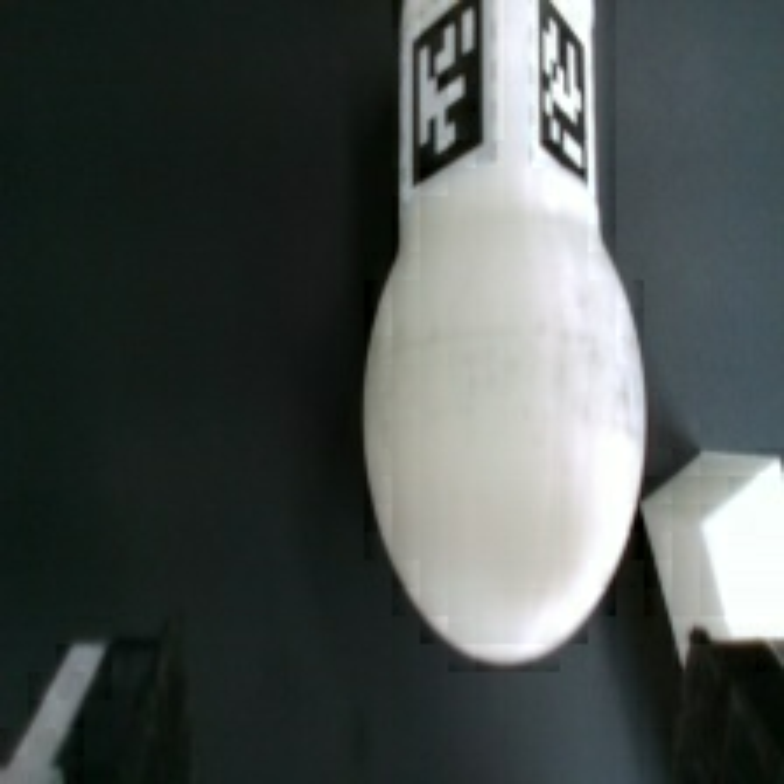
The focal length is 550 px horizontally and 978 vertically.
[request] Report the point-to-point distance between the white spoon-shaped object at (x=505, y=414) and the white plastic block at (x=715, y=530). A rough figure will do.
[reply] Around 63 millimeters, point to point.
